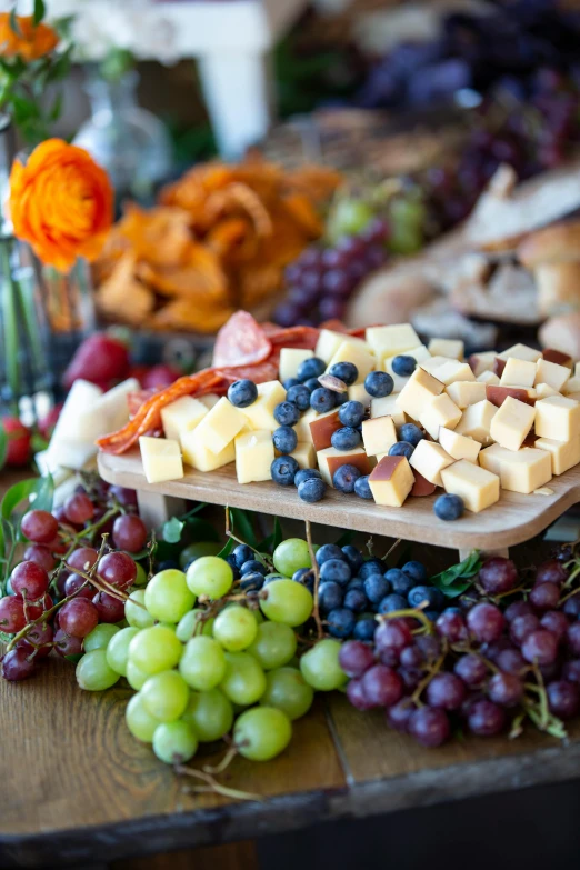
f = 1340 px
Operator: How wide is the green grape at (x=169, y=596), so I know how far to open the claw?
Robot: 2.2 centimetres
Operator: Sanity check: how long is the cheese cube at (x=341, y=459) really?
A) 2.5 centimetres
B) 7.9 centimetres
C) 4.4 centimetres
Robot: A
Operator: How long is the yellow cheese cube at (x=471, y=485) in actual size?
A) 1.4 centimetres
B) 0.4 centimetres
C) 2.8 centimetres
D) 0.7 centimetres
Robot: C
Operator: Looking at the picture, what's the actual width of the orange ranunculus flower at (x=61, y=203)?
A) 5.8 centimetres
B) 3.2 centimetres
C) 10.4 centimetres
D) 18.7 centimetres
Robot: A
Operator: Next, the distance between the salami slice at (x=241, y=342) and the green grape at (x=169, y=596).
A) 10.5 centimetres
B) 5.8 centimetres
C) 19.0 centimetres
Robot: C
